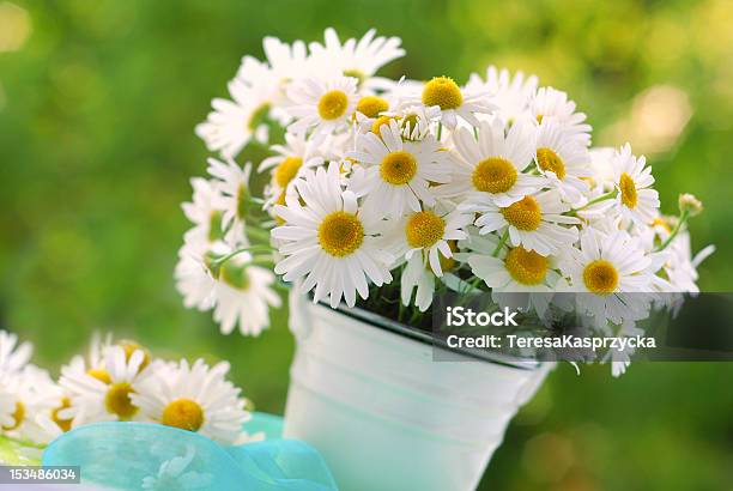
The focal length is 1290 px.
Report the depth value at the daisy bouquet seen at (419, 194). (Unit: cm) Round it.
roughly 39 cm
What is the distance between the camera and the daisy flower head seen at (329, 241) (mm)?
roughly 397 mm
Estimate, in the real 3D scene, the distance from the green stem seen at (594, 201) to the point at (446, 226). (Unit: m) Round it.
roughly 0.05 m
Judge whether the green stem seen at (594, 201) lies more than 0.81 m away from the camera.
no
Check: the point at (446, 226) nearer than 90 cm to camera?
yes
